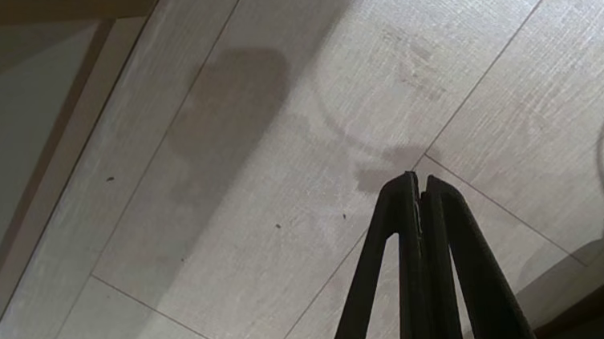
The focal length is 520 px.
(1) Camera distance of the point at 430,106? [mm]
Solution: About 439 millimeters from the camera.
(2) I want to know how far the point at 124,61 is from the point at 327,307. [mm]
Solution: Roughly 290 millimeters in a straight line.
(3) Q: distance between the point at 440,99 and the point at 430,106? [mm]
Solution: About 10 millimeters apart.
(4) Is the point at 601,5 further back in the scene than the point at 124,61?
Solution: No
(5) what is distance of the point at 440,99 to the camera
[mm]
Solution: About 437 millimeters from the camera.
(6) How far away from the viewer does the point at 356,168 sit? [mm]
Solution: Somewhere near 466 millimeters.
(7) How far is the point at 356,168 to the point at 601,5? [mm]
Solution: That's roughly 240 millimeters.
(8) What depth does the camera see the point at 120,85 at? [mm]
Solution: It's 473 millimeters away.
